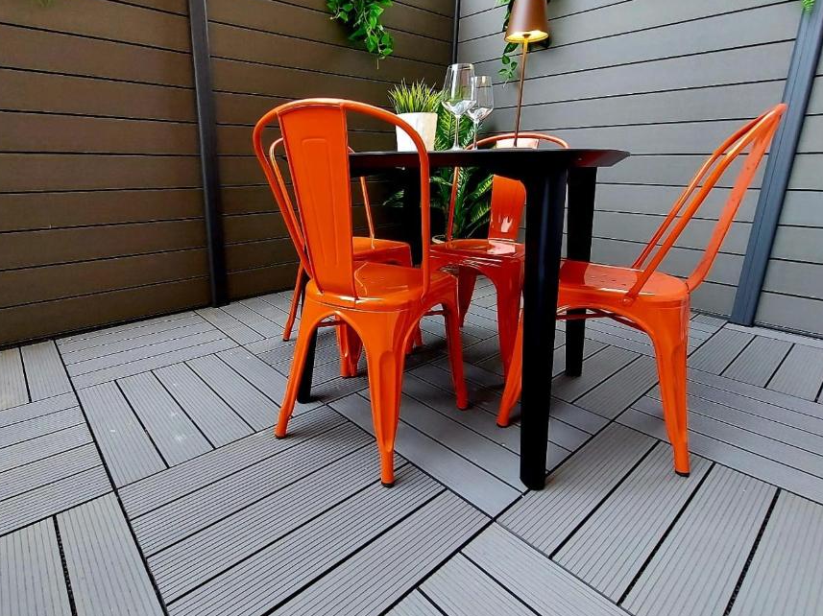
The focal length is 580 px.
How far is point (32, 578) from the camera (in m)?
1.054
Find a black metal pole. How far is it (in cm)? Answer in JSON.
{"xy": [783, 154], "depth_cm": 206.0}
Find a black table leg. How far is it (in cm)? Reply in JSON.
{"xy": [541, 320], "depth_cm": 119.8}
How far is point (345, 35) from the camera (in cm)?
269.7
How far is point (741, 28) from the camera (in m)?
2.103
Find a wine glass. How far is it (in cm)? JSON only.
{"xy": [458, 94], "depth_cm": 145.1}
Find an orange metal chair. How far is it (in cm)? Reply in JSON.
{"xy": [346, 274], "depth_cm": 125.5}
